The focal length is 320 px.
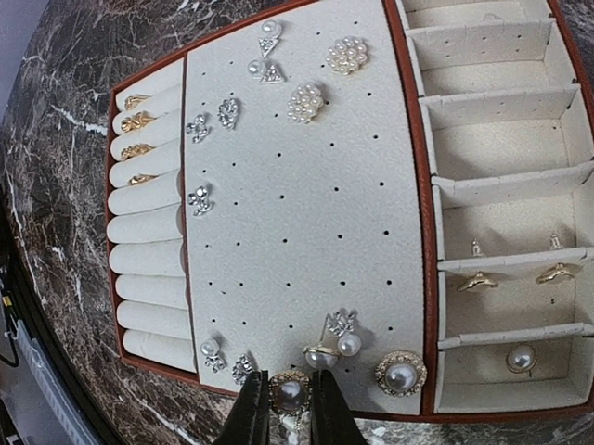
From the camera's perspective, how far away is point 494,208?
0.300 ft

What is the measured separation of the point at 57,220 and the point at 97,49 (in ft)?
0.50

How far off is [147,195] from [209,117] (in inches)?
1.87

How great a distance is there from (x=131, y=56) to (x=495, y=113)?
0.22 meters

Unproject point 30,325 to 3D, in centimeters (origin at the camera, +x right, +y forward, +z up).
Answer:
(-30.7, 27.8, -12.2)

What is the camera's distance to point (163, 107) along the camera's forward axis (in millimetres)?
136

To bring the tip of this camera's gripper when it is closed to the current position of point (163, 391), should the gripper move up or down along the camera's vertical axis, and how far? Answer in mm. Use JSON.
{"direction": "down", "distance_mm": 51}

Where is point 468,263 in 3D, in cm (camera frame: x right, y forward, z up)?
(5.1, 8.0, -1.2)

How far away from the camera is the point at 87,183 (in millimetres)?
202

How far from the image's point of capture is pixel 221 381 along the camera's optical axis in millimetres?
113

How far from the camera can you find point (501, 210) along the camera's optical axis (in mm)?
90

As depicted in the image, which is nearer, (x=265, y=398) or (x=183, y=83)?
(x=265, y=398)

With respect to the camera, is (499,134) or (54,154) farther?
(54,154)

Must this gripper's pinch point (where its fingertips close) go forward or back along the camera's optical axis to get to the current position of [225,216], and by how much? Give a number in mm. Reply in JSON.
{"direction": "forward", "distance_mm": 21}

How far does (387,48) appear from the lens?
0.09 metres

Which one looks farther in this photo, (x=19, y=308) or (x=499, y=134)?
(x=19, y=308)

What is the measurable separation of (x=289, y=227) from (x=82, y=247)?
7.37 inches

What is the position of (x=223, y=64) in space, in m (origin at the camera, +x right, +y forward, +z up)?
(-0.027, 0.117, 0.065)

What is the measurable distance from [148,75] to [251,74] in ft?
0.23

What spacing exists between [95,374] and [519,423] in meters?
0.28

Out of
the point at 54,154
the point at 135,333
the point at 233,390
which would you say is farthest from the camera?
the point at 54,154

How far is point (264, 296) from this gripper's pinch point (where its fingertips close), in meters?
0.03

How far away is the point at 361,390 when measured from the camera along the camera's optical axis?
90mm

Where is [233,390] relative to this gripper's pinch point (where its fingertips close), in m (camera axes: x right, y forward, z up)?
(-0.022, 0.018, -0.013)

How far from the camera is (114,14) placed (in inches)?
8.02

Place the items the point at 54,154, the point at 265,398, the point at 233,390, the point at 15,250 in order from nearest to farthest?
the point at 265,398, the point at 233,390, the point at 54,154, the point at 15,250

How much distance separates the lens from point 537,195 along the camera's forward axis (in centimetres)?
8.1
